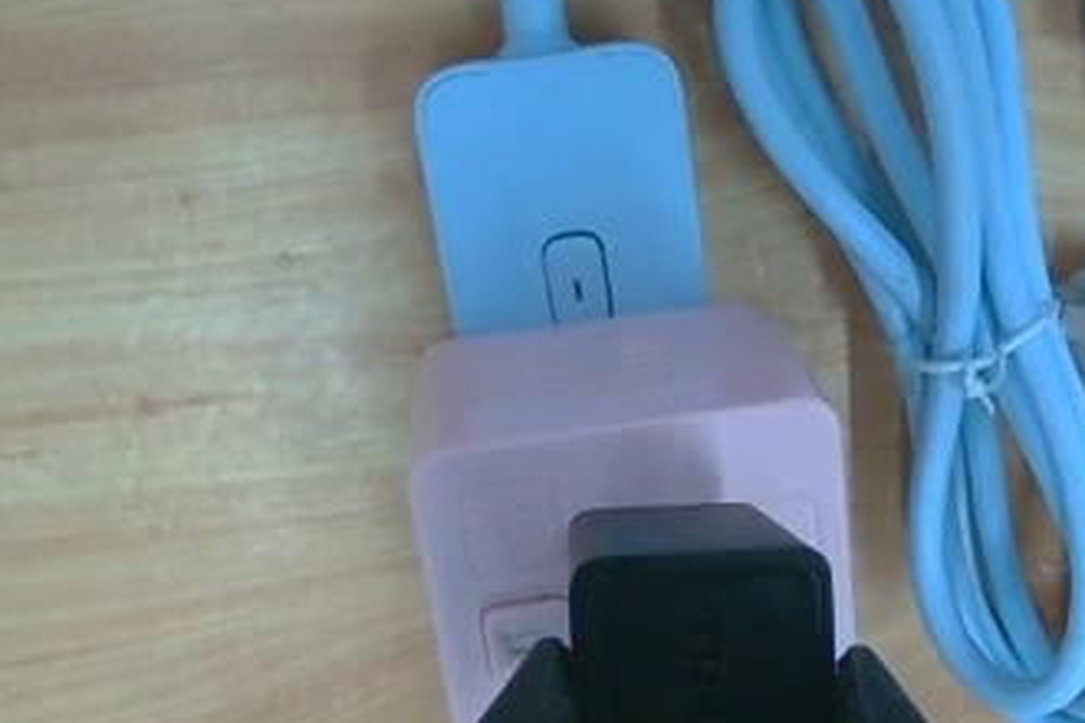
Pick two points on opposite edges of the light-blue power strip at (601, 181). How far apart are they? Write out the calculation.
Actual size ≈ 4.3 cm
Edge pixels: (433, 205), (693, 169)
Size in the image = √((693 - 433)² + (205 - 169)²) = 262 px
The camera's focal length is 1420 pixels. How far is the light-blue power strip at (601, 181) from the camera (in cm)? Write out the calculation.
Distance = focal length · actual size / size in the image = 1420 · 4.3 / 262 = 23.3 cm
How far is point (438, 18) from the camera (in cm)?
24.7
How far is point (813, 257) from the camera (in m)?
0.273
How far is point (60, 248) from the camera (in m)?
0.249
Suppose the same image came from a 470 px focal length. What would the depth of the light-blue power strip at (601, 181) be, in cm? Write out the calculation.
Distance = focal length · actual size / size in the image = 470 · 4.3 / 262 = 7.7 cm
